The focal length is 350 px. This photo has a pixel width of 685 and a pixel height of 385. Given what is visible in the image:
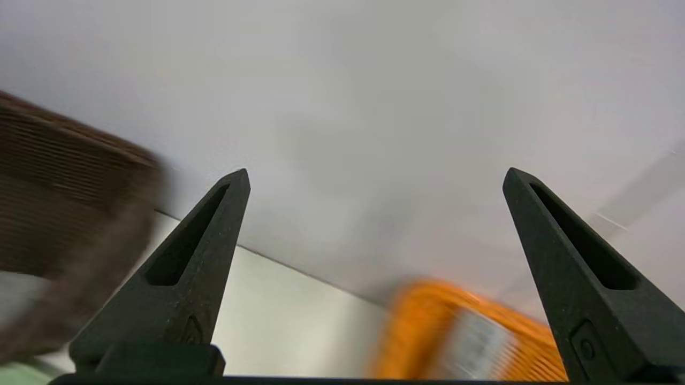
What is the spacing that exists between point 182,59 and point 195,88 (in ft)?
0.066

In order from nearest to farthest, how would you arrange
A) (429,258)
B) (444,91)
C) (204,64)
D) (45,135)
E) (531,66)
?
(531,66), (444,91), (204,64), (429,258), (45,135)

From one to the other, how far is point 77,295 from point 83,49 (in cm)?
17.9

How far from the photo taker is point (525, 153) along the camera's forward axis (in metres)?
0.179

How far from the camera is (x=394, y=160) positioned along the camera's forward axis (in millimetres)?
215

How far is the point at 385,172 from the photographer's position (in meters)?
0.225

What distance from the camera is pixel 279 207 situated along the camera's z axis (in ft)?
0.983

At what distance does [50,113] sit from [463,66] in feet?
1.191

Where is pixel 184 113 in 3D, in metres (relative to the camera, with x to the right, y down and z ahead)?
(-0.120, -0.062, 0.259)

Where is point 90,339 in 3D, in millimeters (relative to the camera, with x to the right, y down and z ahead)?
(-48, 27, 65)

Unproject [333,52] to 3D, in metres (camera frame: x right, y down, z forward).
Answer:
(-0.006, -0.076, 0.182)

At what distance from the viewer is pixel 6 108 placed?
0.321m

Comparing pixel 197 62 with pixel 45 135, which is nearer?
pixel 197 62

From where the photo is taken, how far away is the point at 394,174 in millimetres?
223

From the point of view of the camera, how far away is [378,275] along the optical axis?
31.8cm

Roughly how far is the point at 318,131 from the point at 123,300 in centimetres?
16.5

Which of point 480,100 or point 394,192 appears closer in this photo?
point 480,100

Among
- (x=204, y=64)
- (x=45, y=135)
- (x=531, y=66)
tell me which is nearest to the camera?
(x=531, y=66)

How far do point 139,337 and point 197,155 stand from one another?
0.248 m

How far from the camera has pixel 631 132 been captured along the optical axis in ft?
0.505

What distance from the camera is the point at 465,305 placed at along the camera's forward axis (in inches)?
10.61

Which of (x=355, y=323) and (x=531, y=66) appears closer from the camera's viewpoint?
(x=531, y=66)

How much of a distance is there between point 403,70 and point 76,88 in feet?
0.901
